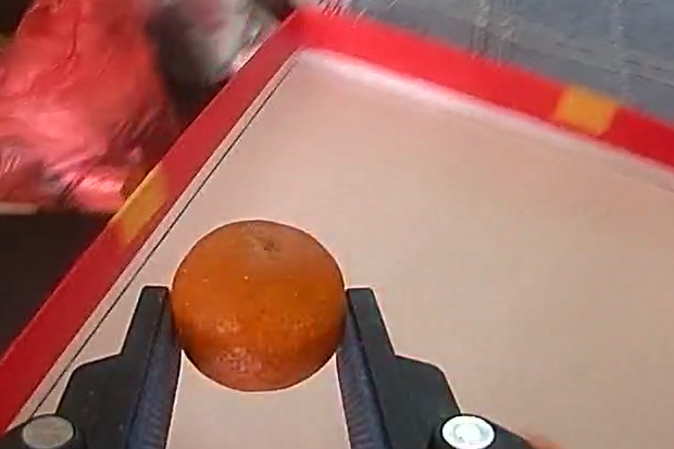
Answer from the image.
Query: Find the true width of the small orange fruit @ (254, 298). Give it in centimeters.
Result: ~2.9 cm.
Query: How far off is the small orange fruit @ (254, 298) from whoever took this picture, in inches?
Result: ~4.1 in.
